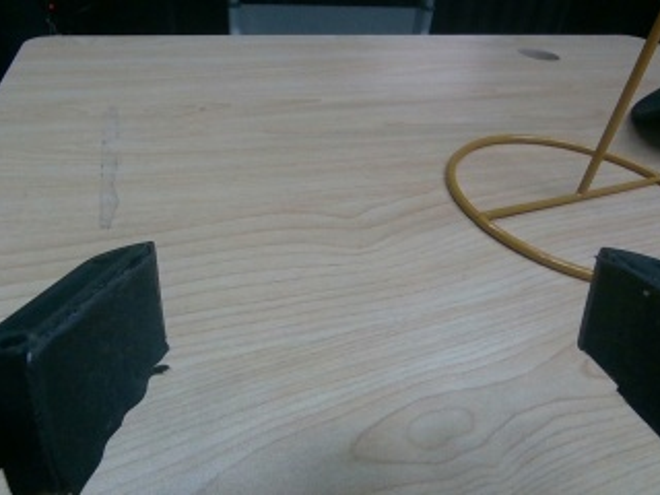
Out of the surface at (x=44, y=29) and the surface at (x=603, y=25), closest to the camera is the surface at (x=44, y=29).
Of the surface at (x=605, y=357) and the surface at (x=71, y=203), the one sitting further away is the surface at (x=71, y=203).
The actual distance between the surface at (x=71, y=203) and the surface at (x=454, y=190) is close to 21.2 cm.
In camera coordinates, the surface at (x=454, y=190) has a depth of 26.5 cm.
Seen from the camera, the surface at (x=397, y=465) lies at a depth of 13.9 cm.
